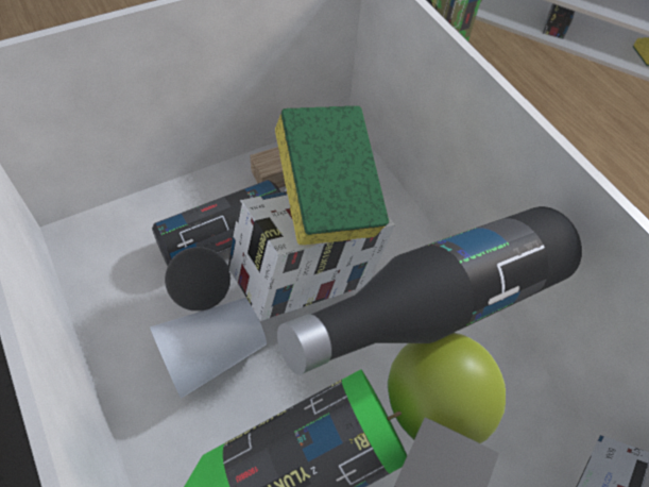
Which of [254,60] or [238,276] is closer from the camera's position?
[238,276]

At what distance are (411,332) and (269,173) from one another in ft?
1.125

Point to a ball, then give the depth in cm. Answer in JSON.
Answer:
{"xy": [198, 279], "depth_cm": 49.3}

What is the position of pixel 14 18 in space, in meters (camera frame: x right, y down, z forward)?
(-0.965, -0.699, 1.805)

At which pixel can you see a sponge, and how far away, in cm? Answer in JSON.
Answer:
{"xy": [329, 174], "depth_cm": 45.8}

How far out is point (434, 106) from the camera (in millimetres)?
558

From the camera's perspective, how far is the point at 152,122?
23.24 inches

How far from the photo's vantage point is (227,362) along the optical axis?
19.99 inches

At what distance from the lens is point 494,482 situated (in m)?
0.503

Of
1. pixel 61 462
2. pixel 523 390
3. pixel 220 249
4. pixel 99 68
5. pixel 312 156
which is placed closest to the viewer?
pixel 61 462

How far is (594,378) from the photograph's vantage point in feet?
1.639

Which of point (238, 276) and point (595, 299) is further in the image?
point (238, 276)

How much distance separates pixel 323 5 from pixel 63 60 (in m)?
0.253

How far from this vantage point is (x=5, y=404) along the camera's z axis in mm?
521

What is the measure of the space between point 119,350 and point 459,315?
1.136ft

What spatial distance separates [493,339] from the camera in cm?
57.8

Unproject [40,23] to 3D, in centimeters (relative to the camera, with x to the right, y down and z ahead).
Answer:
(-87.9, -68.0, 179.7)

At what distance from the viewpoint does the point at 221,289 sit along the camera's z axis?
507mm

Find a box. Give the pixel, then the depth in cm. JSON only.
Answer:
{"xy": [291, 265], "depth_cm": 47.2}

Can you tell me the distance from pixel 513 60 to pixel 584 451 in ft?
5.088

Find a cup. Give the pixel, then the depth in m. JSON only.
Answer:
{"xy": [208, 342], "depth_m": 0.495}
